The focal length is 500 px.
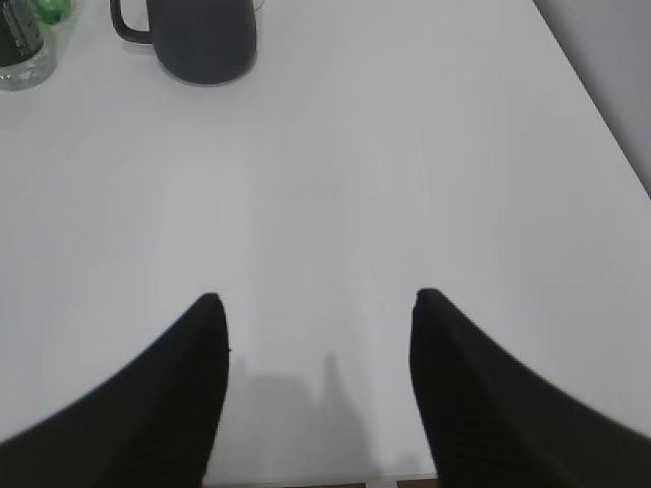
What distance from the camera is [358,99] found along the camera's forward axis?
1.399 feet

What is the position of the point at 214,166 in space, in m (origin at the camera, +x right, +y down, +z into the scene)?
(-0.085, -0.044, 0.374)

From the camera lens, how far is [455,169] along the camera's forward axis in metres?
0.385

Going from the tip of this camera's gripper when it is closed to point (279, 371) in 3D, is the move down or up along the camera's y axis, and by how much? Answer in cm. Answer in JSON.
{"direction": "down", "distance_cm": 5.8}

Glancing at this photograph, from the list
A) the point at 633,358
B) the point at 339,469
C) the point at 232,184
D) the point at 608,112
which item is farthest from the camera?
the point at 608,112

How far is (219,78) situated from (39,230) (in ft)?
0.601

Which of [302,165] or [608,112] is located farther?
[608,112]

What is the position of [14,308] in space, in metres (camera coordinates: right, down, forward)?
(-0.187, 0.050, 0.300)

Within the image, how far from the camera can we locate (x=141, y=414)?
0.072 m

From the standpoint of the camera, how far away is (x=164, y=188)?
0.359m

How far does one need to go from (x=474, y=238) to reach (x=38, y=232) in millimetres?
294

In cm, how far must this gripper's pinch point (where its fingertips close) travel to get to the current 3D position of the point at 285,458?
17.0

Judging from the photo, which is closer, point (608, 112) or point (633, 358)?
point (633, 358)

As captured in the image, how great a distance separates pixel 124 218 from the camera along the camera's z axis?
1.123 ft

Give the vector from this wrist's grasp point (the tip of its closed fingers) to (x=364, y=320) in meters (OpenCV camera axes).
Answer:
(0.024, 0.033, 0.186)

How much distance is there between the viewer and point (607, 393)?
0.291 m

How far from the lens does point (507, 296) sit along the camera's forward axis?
0.324 m

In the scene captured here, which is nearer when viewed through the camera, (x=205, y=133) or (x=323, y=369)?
(x=323, y=369)

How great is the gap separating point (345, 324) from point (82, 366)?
0.151 m

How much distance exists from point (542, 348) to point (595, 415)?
256 millimetres

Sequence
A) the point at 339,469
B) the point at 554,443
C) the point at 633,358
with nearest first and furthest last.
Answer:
the point at 554,443 → the point at 339,469 → the point at 633,358

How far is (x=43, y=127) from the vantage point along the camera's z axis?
389 millimetres

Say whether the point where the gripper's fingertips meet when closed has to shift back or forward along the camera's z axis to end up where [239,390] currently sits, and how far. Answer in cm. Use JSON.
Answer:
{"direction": "forward", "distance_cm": 15.7}

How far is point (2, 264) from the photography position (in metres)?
0.317

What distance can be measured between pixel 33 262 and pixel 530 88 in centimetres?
41.4

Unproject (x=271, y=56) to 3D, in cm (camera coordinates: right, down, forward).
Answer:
(-5.1, -15.4, 45.4)

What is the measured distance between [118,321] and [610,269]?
320 mm
